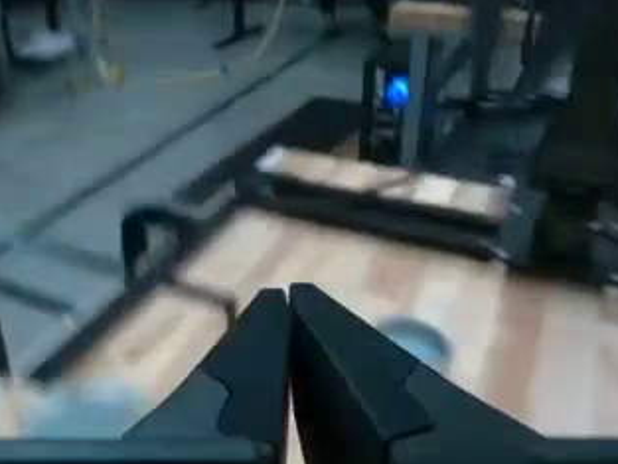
Q: Determine whether the point at (310,42) is positioned farther from the camera than the point at (0,310).
A: Yes
B: No
A: A: Yes
Q: How far does the point at (30,139) lie from the point of view of this shot?
A: 15.9 ft
B: 10.6 ft
A: B: 10.6 ft
Q: Is the point at (121,200) nearer the camera than the point at (360,79), or is it the reverse?
A: the point at (121,200)
B: the point at (360,79)
A: A: the point at (121,200)
Q: Between the point at (386,115) and the point at (445,362), what's closest to the camera?
A: the point at (445,362)
B: the point at (386,115)
A: A: the point at (445,362)
